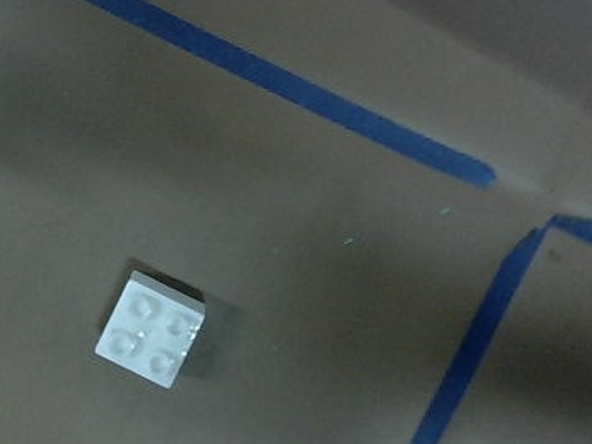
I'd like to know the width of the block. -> Best guess: 3.1 centimeters.
